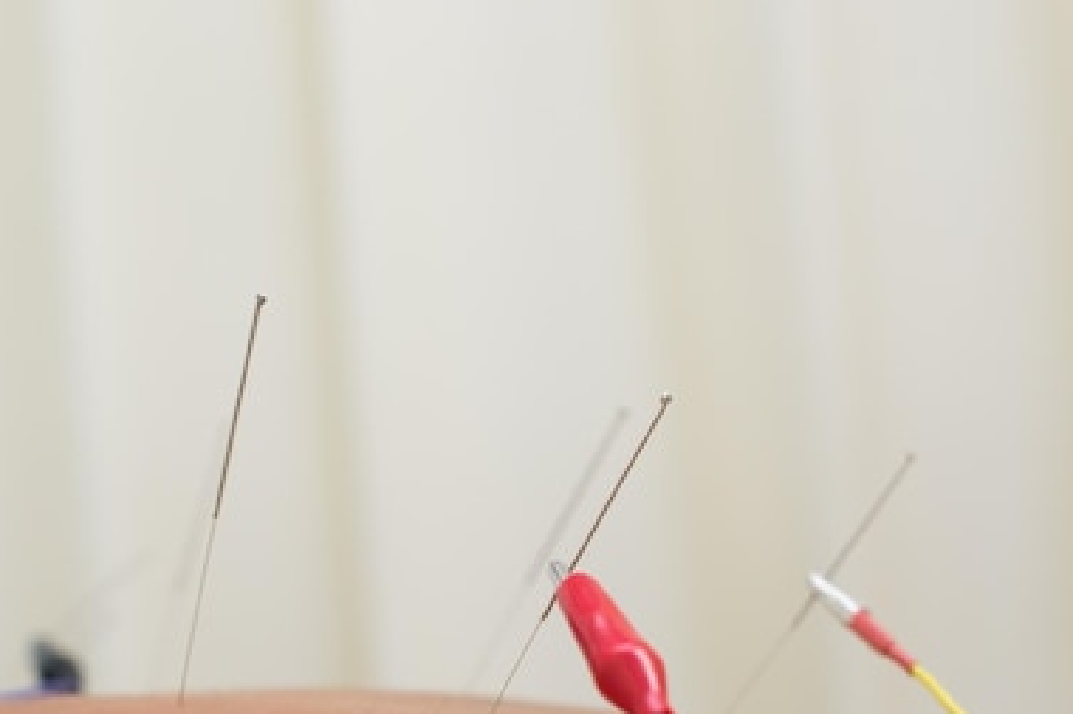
Query: What is the distance between the camera and the red connector tip located at (616,653)? (Unit: centimetres) A rough figure will do. Say it as you would aloud.
Result: Twenty-four centimetres.
Query: Quick one: depth of the thin metal needle located at (218,495)? (Unit: centimetres) A rough figure will do. Say it as you would aloud.
Result: Thirty-one centimetres.
Query: I'd like to know the distance between the red connector tip located at (616,653) and the thin metal needle located at (218,495). (Unit: centimetres) A rough figure will do. Say it as you would aloud.
Result: Eight centimetres.
